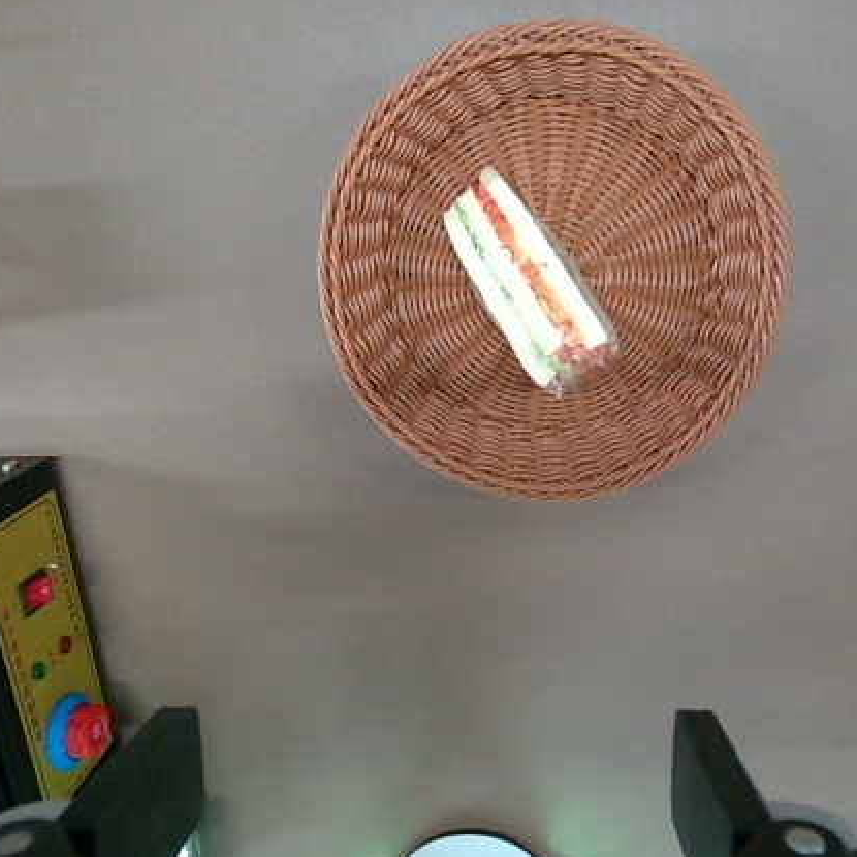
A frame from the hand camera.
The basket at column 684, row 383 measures 29.1 cm across.
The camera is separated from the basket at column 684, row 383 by 54.7 cm.
